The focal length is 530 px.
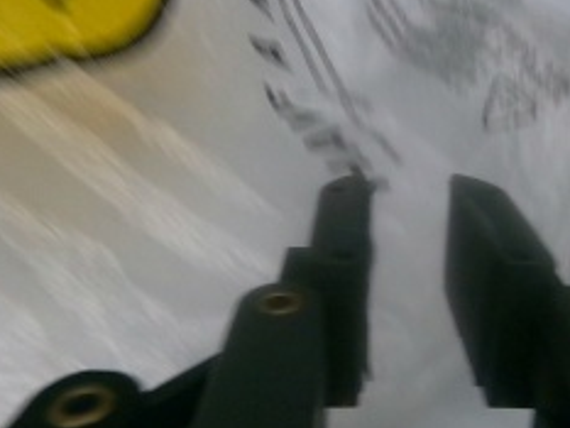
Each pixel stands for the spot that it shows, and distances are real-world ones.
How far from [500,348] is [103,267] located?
133mm

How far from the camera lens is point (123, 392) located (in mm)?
64

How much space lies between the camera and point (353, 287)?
0.251ft

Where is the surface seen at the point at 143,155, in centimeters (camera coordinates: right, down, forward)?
(-4.9, -2.1, 19.8)

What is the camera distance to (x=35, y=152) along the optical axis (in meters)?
0.199

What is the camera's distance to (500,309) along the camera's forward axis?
0.072 m

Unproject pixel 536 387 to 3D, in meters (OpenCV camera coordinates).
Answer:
(0.036, 0.025, 0.071)

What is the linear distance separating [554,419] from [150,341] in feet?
0.399

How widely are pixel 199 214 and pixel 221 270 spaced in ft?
0.075

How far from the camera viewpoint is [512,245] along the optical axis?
0.250 ft

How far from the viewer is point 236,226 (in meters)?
0.182

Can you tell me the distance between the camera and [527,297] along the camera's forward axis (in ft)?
0.231

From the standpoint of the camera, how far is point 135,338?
0.162m

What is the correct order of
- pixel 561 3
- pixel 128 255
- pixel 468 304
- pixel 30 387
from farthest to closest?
pixel 561 3, pixel 128 255, pixel 30 387, pixel 468 304

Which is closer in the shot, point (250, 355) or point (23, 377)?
point (250, 355)

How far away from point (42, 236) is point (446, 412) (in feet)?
0.445

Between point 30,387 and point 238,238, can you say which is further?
point 238,238
